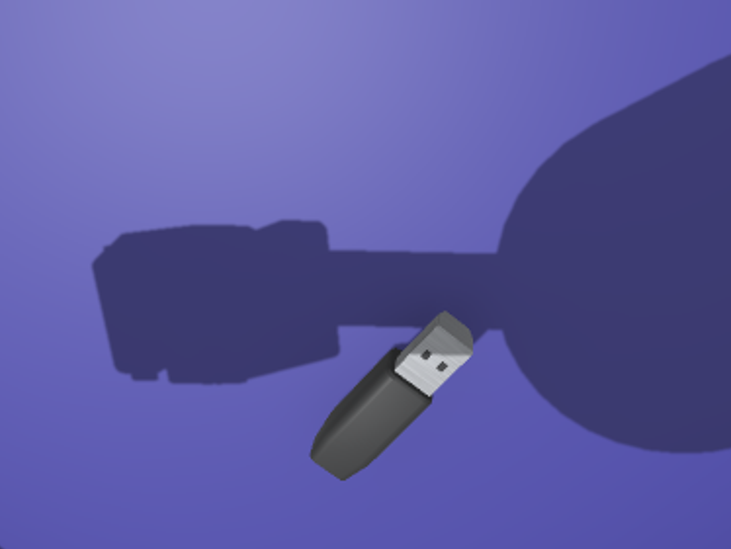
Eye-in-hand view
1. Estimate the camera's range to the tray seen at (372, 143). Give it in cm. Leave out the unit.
15.9
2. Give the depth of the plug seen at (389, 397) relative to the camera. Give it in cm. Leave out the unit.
16.8
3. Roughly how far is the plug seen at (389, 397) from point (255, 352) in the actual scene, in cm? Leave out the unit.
2.8
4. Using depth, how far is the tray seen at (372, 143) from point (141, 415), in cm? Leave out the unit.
7.1
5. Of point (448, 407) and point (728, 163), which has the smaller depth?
point (728, 163)
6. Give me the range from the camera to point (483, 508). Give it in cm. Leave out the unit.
18.8
